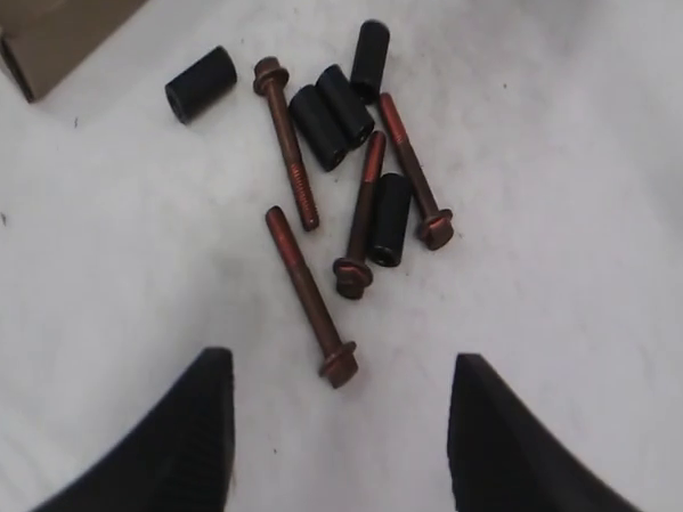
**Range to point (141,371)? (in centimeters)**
Depth: 21.5 centimeters.

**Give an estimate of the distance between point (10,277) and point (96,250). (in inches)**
Just about 1.2 inches.

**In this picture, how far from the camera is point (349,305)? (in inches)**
9.5 inches from the camera.

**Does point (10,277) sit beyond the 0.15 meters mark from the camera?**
Yep.

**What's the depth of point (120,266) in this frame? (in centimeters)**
About 22.1 centimeters.

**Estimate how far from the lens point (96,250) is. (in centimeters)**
The depth is 22.0 centimeters.

